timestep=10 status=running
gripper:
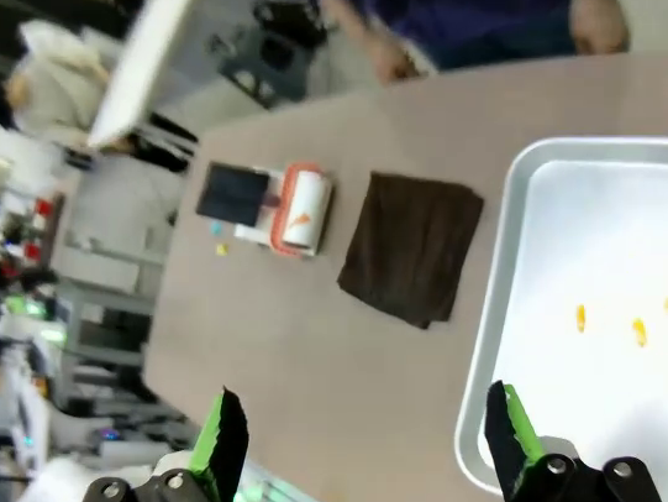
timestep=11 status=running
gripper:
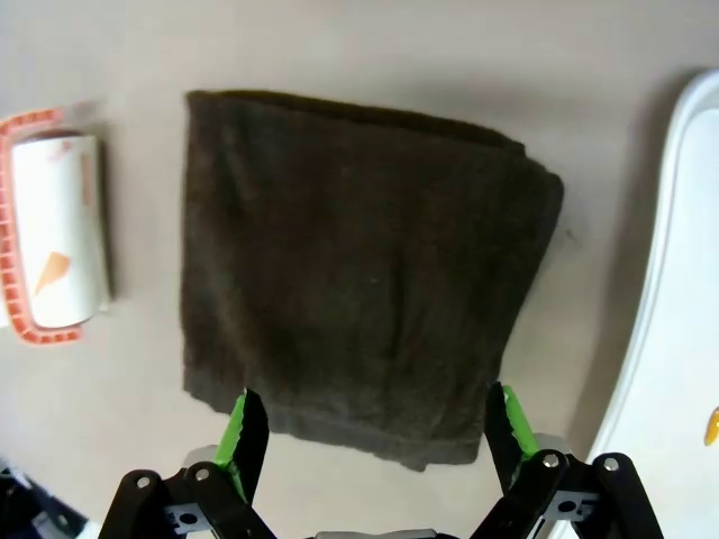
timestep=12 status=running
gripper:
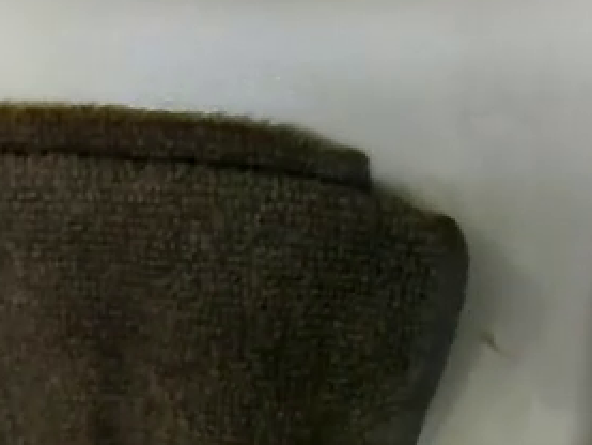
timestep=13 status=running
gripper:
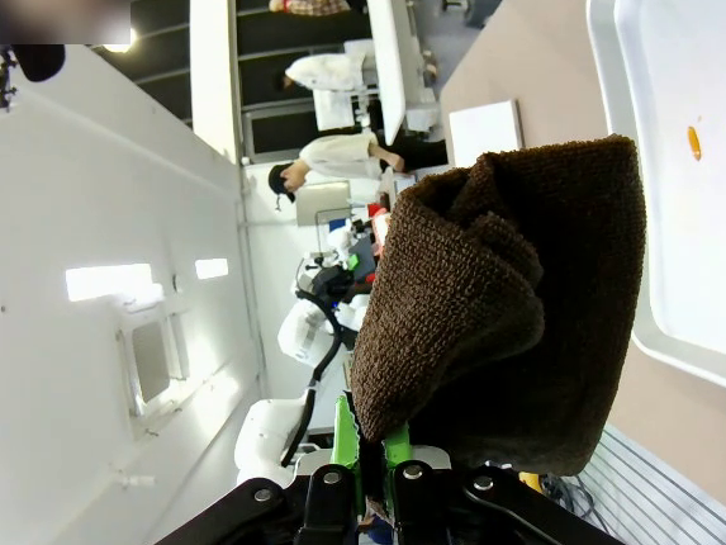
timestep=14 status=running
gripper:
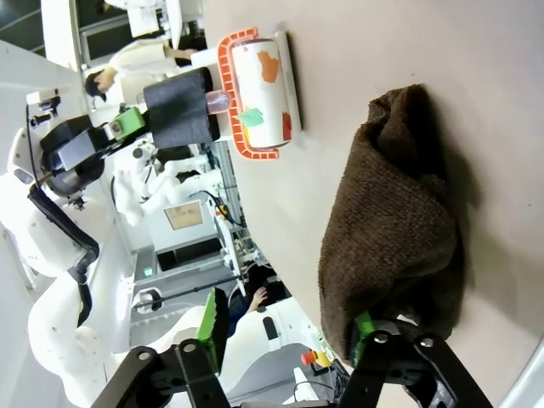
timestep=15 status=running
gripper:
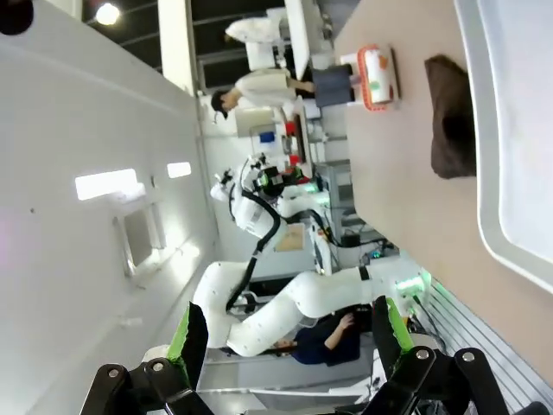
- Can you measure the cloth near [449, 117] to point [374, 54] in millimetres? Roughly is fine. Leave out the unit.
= 248
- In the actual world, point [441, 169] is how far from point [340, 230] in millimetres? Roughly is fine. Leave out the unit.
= 1966
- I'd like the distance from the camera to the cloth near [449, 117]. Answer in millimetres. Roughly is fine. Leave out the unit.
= 366
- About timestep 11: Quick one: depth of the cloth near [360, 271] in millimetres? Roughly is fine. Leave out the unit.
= 175
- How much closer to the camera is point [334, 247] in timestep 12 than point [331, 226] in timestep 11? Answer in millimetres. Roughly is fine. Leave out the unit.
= 44
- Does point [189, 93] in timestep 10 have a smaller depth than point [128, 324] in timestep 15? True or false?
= False.
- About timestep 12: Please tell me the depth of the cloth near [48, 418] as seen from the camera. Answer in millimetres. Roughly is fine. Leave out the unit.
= 135
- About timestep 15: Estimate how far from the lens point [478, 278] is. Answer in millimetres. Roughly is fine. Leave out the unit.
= 375
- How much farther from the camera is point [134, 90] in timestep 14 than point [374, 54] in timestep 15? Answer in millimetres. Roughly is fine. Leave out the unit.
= 4575
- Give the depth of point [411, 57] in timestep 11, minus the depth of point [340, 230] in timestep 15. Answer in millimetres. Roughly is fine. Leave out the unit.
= -2198
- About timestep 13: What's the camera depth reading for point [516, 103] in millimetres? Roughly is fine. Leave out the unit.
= 657
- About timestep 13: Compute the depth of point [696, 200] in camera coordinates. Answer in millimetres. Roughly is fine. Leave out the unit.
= 305
